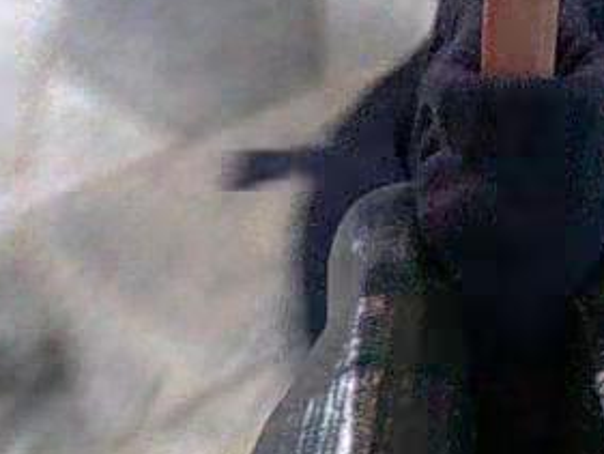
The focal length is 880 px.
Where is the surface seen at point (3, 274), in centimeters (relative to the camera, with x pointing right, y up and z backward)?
(-27.0, -4.3, -85.6)

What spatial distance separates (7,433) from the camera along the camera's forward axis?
30.71 inches

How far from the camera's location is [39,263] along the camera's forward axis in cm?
86.5

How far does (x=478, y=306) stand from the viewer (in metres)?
0.073

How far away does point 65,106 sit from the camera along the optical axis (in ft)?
3.120

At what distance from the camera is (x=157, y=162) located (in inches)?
36.68

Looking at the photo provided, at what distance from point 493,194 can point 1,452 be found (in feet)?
2.527

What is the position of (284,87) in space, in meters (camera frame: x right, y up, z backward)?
(-0.017, 0.160, -1.007)

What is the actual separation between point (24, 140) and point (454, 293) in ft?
2.971

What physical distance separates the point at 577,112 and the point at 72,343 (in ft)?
2.632

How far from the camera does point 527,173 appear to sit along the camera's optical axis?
0.068 metres

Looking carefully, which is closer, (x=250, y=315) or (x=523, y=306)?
(x=523, y=306)

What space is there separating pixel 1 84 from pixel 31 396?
34.2 centimetres

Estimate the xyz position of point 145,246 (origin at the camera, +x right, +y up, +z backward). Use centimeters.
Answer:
(-14.8, -1.8, -88.3)

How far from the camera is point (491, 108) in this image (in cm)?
6.7

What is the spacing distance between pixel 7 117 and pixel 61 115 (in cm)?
5.1

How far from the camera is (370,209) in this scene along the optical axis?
80 mm

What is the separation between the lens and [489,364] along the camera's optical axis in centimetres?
7.6

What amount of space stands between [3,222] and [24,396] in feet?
0.581
